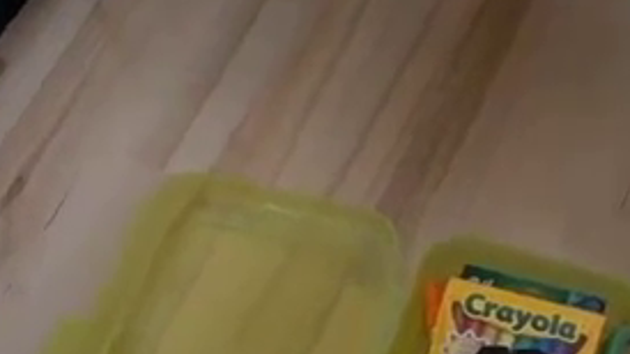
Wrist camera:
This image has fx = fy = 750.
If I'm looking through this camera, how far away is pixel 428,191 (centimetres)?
38.9

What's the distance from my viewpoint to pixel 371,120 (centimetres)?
41.5

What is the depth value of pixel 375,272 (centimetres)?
37.1

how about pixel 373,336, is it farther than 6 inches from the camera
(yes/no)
Yes

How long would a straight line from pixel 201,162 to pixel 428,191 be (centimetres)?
12.2

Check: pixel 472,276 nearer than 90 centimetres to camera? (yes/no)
Yes

